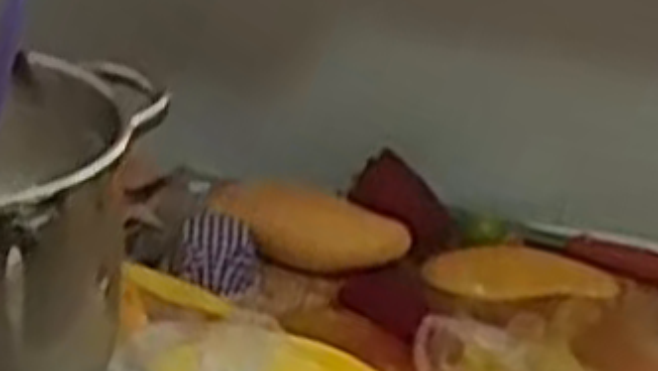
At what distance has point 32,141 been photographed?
0.828m

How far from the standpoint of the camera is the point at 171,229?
103.2cm

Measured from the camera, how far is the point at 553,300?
3.411ft

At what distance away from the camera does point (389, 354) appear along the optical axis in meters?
0.933

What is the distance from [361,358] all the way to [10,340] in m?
0.238

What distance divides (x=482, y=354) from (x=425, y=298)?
0.431ft

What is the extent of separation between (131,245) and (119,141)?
275 mm

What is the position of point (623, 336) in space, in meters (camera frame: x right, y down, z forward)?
(0.205, 0.105, 1.047)

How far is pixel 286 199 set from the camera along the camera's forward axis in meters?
1.015

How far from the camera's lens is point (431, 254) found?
1.080m

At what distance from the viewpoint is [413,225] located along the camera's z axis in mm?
1079

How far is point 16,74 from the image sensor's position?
0.835 meters

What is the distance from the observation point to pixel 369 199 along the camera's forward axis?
1.067 meters

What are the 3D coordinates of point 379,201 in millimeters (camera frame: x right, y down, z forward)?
(36, 11, 1063)

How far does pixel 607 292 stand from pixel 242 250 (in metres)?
0.273

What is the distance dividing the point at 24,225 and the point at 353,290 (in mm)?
374

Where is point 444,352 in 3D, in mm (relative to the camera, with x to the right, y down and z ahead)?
(71, 102, 911)

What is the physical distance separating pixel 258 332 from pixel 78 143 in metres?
0.150
